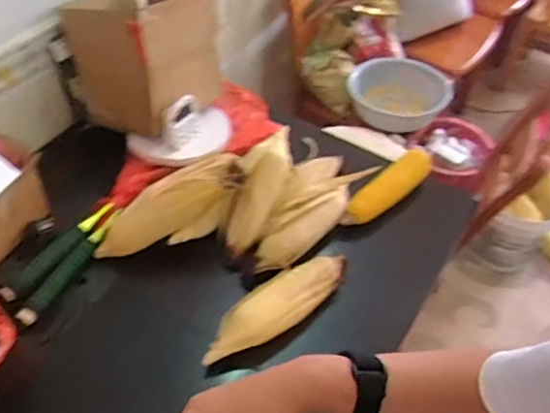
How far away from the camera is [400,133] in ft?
5.338

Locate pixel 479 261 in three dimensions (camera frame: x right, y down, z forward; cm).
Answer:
(62.6, 16.8, 181.9)

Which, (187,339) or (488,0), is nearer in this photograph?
(187,339)

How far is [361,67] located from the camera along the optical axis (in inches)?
66.70

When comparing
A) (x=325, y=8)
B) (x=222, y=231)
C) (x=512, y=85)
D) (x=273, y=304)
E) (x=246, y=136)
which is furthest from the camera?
(x=512, y=85)

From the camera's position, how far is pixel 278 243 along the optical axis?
37.57 inches

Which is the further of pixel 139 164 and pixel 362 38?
pixel 362 38

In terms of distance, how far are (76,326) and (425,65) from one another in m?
1.225

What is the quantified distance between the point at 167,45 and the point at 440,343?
1.173 m

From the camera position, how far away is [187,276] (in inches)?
38.67

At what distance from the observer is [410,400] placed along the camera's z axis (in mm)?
468

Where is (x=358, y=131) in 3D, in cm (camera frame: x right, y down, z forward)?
(21.9, -19.7, 154.6)

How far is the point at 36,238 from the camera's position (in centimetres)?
98.1

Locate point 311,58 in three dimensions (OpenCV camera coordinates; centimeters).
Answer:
(10.1, -41.1, 163.6)

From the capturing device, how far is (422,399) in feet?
1.531

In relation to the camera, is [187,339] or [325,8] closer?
[187,339]

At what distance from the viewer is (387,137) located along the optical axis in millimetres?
1570

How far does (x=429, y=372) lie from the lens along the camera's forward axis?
0.467m

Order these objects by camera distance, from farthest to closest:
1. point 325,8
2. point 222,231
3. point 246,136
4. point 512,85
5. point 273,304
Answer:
point 512,85 → point 325,8 → point 246,136 → point 222,231 → point 273,304

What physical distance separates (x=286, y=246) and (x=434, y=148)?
1.041 m

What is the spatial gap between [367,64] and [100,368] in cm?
115.7

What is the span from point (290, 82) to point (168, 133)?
0.781m

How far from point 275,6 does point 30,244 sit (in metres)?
0.952
